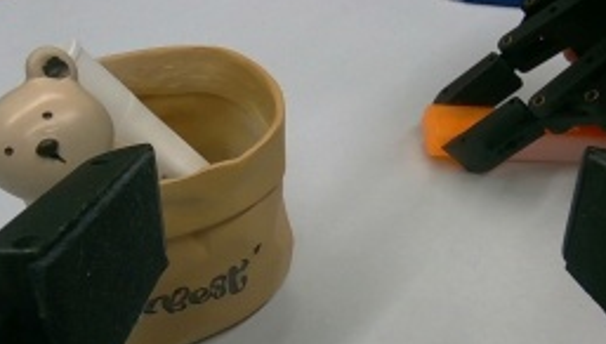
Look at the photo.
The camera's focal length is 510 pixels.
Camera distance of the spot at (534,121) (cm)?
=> 21.5 centimeters.
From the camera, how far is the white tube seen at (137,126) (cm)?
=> 15.3 centimeters.
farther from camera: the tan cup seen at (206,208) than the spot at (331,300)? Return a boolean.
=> False
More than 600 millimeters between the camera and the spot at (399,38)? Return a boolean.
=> False
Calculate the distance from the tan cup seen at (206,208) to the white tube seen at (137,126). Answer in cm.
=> 3.6 centimeters.
